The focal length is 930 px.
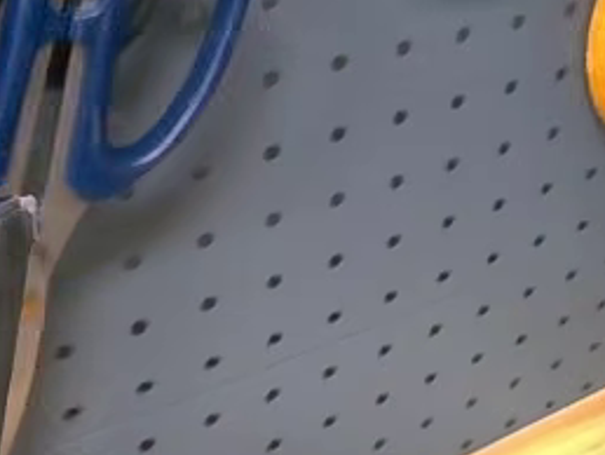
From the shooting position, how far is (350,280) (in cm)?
33.1

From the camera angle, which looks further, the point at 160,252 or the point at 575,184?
the point at 575,184

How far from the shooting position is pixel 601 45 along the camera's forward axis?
12.93 inches

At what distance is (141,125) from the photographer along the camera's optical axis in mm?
257

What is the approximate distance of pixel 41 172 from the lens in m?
0.213

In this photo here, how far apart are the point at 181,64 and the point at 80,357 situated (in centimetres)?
9.8

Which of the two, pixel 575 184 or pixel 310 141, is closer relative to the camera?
pixel 310 141

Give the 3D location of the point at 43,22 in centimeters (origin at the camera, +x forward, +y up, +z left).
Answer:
(18.6, 4.2, 5.3)

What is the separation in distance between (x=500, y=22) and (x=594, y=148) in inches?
3.30

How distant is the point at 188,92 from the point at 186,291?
0.095 meters

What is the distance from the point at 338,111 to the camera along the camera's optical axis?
0.291m

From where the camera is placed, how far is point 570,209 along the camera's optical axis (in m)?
0.376

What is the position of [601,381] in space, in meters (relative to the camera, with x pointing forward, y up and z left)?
(0.450, -0.072, -0.141)

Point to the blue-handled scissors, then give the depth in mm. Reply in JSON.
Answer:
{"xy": [52, 1], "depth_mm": 186}

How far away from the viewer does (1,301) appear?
0.313 ft

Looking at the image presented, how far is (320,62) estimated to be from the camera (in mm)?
277

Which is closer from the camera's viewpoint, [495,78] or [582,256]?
[495,78]

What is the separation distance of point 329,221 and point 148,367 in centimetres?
7.6
